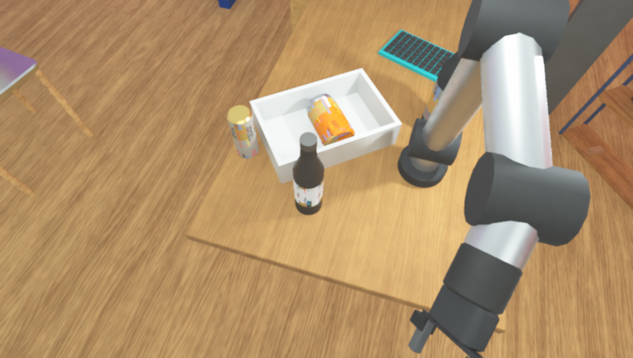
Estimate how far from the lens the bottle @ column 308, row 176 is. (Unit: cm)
65.1 cm
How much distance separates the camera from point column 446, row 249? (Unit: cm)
74.2 cm
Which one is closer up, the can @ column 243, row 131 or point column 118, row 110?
the can @ column 243, row 131
